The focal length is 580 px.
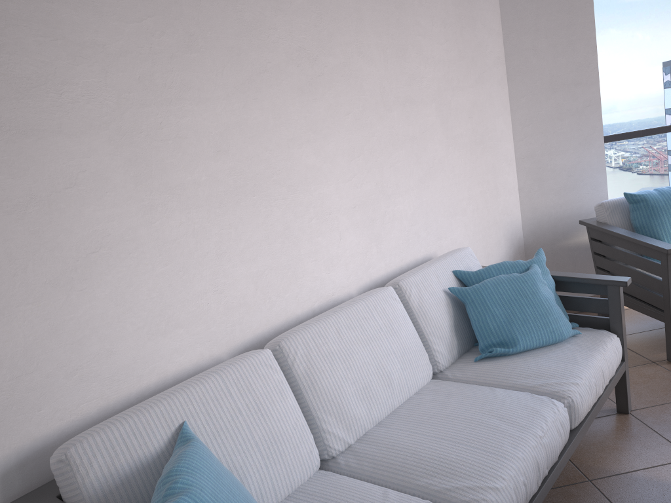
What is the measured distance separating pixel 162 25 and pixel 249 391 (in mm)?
1071

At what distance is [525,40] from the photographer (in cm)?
351

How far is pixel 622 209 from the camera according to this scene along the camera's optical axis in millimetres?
3384

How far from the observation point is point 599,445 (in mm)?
2301

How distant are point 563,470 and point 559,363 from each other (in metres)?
0.41

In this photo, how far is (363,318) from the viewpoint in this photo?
2.04m

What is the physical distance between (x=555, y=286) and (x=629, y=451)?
0.73 metres

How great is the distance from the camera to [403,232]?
8.63 feet

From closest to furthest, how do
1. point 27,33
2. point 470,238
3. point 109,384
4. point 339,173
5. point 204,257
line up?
point 27,33
point 109,384
point 204,257
point 339,173
point 470,238

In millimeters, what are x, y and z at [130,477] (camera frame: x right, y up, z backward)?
(-464, -511, -1312)

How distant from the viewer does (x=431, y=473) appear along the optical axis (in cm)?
159

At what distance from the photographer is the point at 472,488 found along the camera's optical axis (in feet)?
4.95

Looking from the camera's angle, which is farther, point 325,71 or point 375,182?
point 375,182

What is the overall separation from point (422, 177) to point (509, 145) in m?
1.07

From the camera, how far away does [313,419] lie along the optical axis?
1752 mm

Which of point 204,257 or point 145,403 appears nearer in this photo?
point 145,403

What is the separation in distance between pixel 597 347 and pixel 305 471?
4.22 feet

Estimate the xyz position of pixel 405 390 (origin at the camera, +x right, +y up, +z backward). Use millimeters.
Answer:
(248, -487, -2043)

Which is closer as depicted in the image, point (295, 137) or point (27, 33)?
point (27, 33)

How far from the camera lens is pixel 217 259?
1813 mm

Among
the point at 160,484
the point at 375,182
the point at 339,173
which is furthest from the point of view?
the point at 375,182

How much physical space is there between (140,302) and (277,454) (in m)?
0.56

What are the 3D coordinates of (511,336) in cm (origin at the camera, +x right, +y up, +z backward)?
(68, -33, -226)
